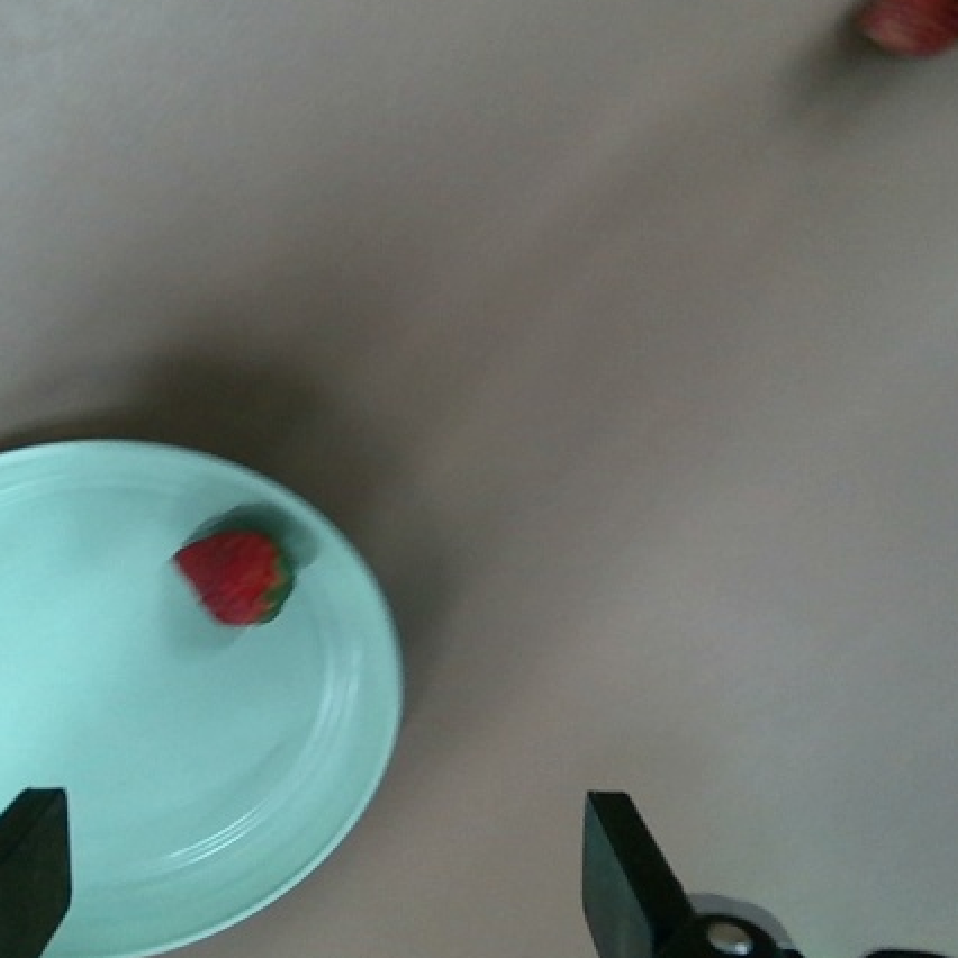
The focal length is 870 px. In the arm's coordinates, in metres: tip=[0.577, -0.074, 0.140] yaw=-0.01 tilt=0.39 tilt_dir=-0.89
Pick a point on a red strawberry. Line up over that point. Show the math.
Red strawberry: at (239, 572)
Where the gripper would land: (252, 537)
Error right in the image ~ -0.006 m
Error up in the image ~ -0.008 m
Image right, in the arm's axes = (cos(yaw), sin(yaw)) = (cos(-0.01), sin(-0.01)) = (1.000, -0.010)
Image up, in the arm's axes = (-sin(yaw), cos(yaw)) = (0.010, 1.000)
Move = error right * image right + error up * image up = -0.006 * (1.000, -0.010) + (-0.008) * (0.010, 1.000) = (-0.006, -0.008) m
Target = tip + move = (0.577, -0.074) + (-0.006, -0.008) = (0.571, -0.082) m
Length of the move = sqrt((-0.006)**2 + (-0.008)**2) = 0.010 m
Already lined up (within 0.02 m)? 0.010 < 0.02, so yes
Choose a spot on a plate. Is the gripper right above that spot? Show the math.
Plate: at (5, 637)
Where the gripper would land: (252, 537)
Error right in the image ~ -0.082 m
Error up in the image ~ -0.033 m
Image right, in the arm's axes = (cos(yaw), sin(yaw)) = (cos(-0.01), sin(-0.01)) = (1.000, -0.010)
Image up, in the arm's axes = (-sin(yaw), cos(yaw)) = (0.010, 1.000)
Move = error right * image right + error up * image up = -0.082 * (1.000, -0.010) + (-0.033) * (0.010, 1.000) = (-0.082, -0.032) m
Target = tip + move = (0.577, -0.074) + (-0.082, -0.032) = (0.495, -0.106) m
Length of the move = sqrt((-0.082)**2 + (-0.032)**2) = 0.088 m
Lined up (within 0.02 m)? 0.088 >= 0.02, so no
